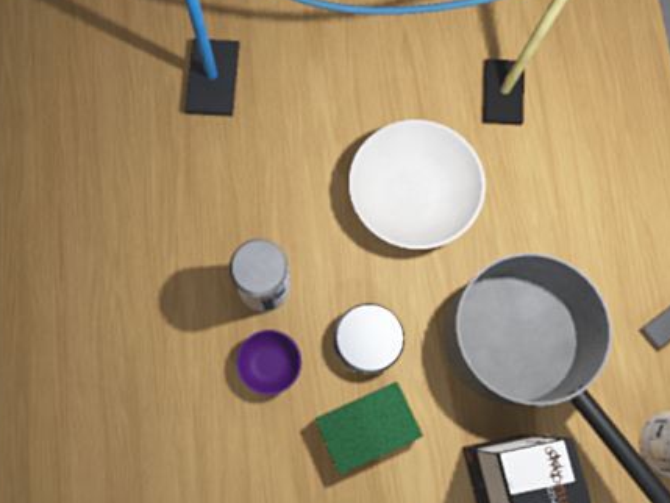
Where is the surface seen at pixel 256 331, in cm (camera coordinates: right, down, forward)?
(-9.8, 10.1, 88.0)

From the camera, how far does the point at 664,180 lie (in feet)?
3.108

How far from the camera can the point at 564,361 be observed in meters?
0.883

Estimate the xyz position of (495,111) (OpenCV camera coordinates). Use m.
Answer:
(0.208, -0.181, 0.945)

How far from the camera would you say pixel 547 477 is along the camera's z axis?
0.689m

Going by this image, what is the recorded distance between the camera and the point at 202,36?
837 millimetres

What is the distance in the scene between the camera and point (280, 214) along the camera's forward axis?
917 mm

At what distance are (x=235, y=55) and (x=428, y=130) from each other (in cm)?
27.8

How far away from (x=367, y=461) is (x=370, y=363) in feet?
0.374

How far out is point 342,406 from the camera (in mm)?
829

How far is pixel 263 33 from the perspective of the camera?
0.976 meters

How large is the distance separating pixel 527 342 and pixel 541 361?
28 mm

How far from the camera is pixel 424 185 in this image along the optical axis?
929 mm

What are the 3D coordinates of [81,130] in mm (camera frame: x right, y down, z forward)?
(-341, -163, 933)

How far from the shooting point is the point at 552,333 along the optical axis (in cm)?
89.1
